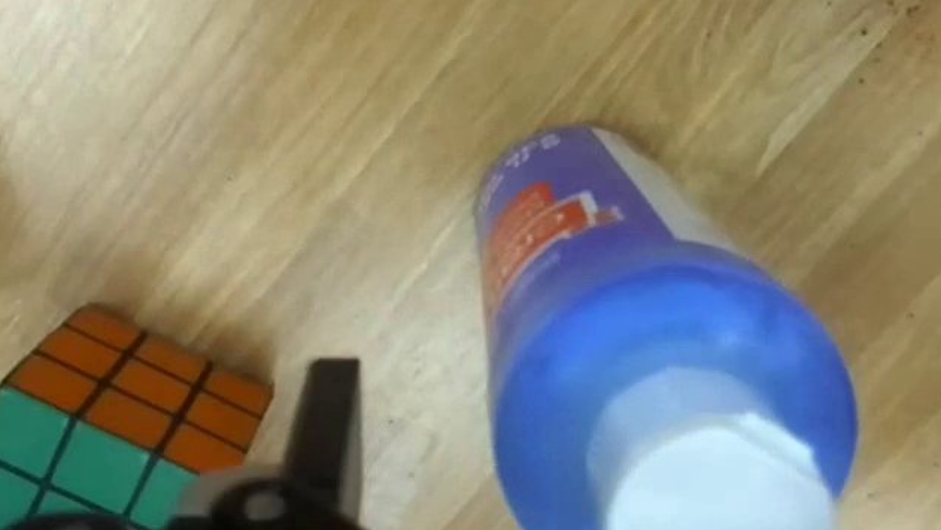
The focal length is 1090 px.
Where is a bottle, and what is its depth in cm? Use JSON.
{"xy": [671, 336], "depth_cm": 13.6}
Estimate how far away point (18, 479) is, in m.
0.235
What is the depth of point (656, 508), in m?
0.123
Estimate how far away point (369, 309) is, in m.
0.283
